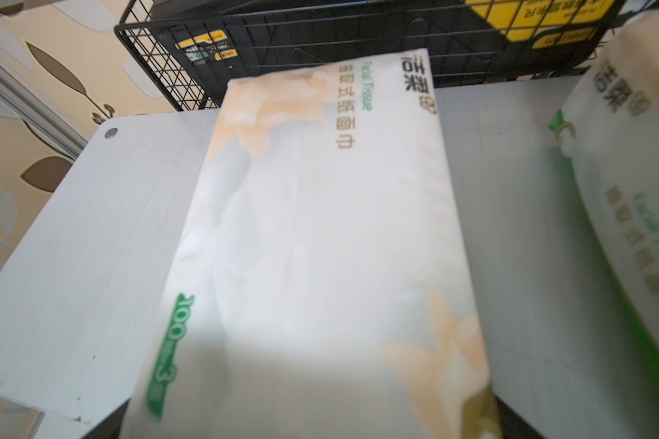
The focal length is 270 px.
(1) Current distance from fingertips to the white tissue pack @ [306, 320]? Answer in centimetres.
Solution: Roughly 4.1 cm
